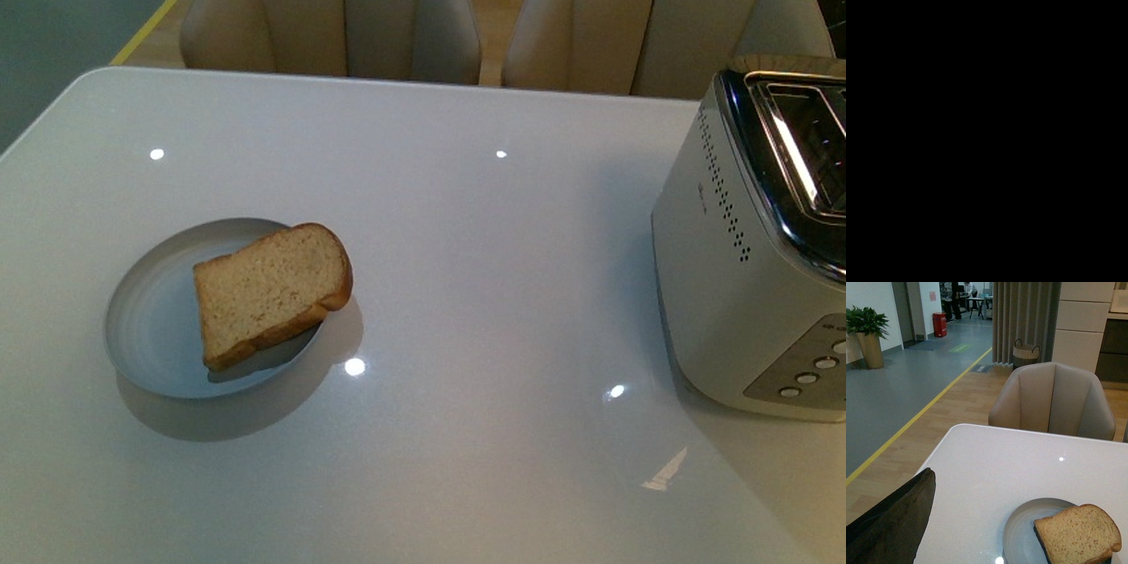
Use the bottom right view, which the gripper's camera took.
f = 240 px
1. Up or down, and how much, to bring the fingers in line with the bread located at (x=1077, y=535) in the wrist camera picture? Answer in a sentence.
Nudge it 32.4 centimeters down.
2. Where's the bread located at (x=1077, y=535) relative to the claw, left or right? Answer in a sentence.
I'd say right.
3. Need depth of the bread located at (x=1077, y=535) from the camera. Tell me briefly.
Depth: 44.0 centimeters.
